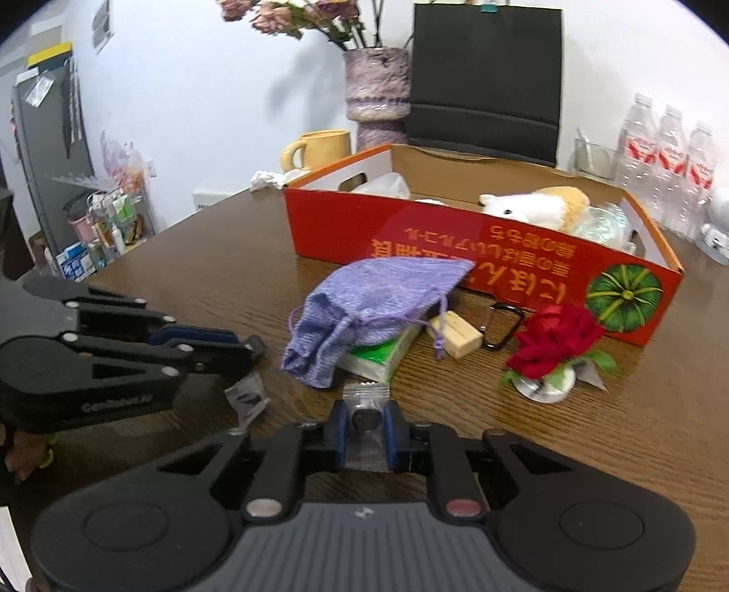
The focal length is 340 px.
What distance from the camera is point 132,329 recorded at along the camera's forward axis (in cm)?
16.1

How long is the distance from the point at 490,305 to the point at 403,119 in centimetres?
47.7

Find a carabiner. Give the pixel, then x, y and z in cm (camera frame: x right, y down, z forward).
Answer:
(503,326), at (9.9, -0.1, 22.9)

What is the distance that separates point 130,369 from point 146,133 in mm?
1656

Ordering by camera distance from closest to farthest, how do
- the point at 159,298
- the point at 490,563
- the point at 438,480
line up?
the point at 490,563, the point at 438,480, the point at 159,298

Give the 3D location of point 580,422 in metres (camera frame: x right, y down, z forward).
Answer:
(0.124, 0.055, 0.162)

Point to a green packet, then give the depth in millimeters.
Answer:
[382, 358], 184 millimeters

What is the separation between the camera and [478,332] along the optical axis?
208 millimetres

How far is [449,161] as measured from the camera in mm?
402

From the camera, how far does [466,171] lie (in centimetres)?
40.0

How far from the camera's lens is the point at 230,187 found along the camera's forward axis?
103.9 cm

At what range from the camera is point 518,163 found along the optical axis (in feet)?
1.173

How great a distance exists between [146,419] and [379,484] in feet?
0.499

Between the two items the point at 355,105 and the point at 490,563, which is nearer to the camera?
the point at 490,563

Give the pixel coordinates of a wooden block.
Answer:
[458,337]

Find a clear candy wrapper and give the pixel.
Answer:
(365, 417)

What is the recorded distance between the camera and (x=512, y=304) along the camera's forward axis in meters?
0.242

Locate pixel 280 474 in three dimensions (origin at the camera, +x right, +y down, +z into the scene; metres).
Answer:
(-0.019, 0.032, 0.068)

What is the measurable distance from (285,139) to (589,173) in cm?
75.1

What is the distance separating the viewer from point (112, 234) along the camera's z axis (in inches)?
54.11

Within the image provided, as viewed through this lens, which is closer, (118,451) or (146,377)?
(146,377)
